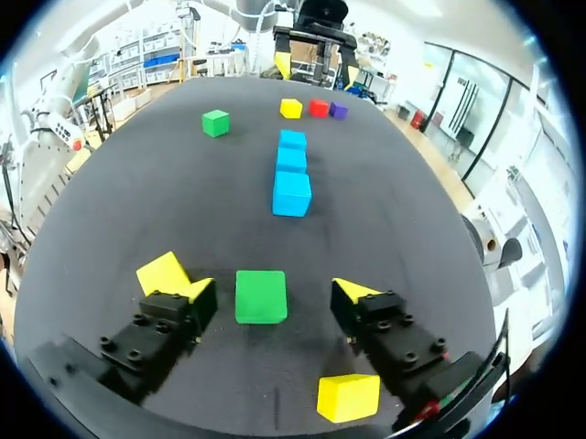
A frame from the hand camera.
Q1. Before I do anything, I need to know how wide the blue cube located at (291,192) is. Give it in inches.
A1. 1.3

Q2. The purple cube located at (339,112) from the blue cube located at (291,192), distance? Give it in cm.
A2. 31.2

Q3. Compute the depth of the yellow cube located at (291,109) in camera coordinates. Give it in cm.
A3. 32.3

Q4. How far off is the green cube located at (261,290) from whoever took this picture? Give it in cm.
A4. 10.1

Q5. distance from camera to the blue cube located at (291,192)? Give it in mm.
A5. 163

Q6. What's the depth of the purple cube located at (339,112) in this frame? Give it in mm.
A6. 368

